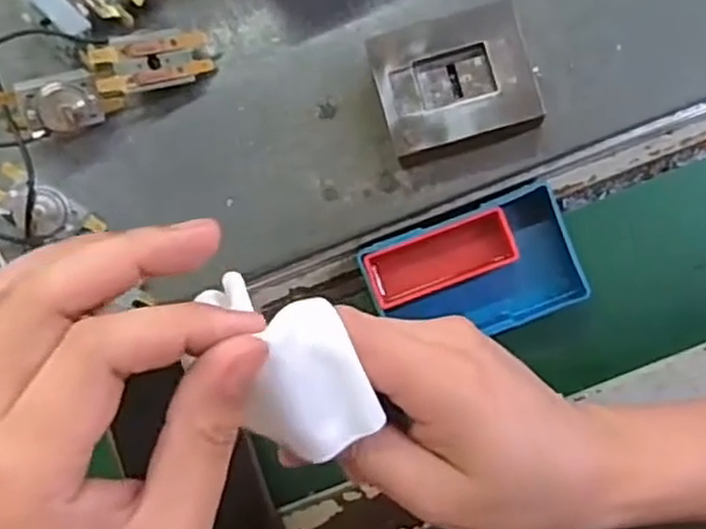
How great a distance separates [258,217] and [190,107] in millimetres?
74

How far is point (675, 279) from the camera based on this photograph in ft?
1.354

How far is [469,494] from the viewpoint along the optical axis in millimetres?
240

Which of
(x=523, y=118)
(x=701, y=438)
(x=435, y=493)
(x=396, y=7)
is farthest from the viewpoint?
(x=396, y=7)

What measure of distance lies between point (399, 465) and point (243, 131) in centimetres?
24.0

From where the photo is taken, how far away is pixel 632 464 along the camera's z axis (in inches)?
10.41

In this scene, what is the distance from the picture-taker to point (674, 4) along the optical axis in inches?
15.28

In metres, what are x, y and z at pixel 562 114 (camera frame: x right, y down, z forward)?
(0.115, -0.082, 0.393)

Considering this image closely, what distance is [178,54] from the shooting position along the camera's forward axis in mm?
409

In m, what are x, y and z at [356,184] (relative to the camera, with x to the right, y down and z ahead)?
(0.003, -0.044, 0.410)

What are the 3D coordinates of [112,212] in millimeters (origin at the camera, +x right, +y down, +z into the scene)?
(-131, -29, 422)

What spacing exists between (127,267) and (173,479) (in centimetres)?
5.8

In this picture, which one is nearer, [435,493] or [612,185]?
[435,493]

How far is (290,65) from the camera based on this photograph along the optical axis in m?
0.420

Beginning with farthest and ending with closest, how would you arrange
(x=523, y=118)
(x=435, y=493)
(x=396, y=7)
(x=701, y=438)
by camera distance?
(x=396, y=7), (x=523, y=118), (x=701, y=438), (x=435, y=493)

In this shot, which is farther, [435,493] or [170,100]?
[170,100]

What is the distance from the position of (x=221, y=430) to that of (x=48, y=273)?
0.200 feet

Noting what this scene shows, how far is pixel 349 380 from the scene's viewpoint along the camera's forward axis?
227mm

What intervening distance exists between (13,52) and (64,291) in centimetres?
29.4

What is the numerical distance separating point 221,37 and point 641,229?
0.871ft

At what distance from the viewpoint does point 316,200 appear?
0.412 m

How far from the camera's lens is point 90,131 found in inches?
17.08
